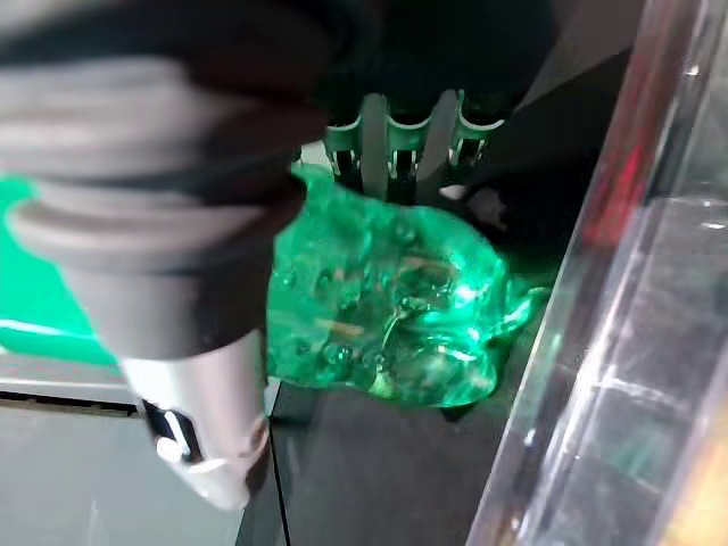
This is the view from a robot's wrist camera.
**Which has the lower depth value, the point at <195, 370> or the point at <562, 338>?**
point at <195, 370>

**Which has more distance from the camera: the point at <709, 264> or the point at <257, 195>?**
point at <709, 264>

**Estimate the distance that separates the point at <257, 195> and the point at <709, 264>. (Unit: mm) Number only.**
101

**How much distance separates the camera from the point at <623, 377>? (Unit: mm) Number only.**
92

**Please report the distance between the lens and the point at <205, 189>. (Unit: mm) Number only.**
50

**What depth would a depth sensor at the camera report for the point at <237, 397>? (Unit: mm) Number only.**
72

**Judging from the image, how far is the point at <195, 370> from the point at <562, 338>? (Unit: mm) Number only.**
97

